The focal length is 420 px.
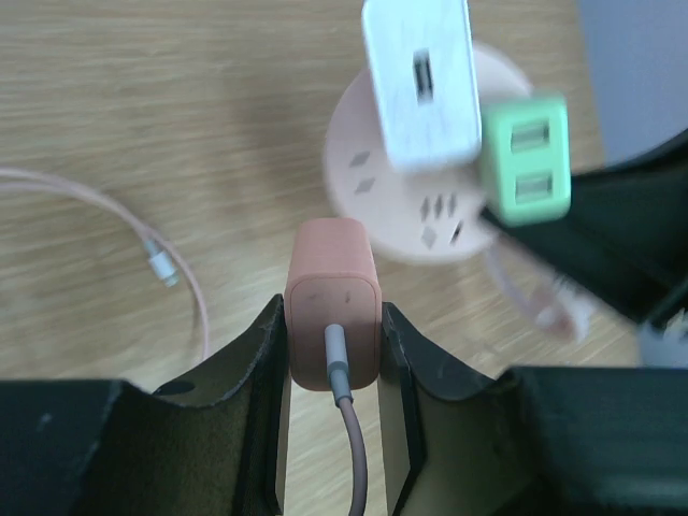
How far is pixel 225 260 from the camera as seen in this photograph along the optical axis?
26.7 centimetres

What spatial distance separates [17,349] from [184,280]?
8.8 centimetres

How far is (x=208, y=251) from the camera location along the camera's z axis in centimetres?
26.2

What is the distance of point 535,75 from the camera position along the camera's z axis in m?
0.431

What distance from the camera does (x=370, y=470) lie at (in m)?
0.319

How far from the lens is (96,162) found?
0.233m

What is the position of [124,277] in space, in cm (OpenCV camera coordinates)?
(-12.5, 1.0, 23.8)

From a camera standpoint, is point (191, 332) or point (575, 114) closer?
point (191, 332)

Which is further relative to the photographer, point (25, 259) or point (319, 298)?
point (25, 259)

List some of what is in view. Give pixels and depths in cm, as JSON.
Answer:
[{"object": "round pink socket", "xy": [432, 177], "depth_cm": 18.7}, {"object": "green plug", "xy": [527, 161], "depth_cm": 14.2}, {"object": "pink plug", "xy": [334, 282], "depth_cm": 11.6}, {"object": "white plug", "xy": [421, 81], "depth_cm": 13.0}]

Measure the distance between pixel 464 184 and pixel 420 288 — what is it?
6.75 inches

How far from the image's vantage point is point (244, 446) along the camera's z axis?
72mm

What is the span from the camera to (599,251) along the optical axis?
0.578ft

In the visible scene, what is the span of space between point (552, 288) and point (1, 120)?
29.7 centimetres

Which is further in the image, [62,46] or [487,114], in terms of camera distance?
[62,46]

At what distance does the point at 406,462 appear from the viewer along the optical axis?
0.083 meters

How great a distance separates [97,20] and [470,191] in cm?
22.6

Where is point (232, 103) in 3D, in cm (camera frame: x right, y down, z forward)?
(-7.3, -10.2, 27.2)
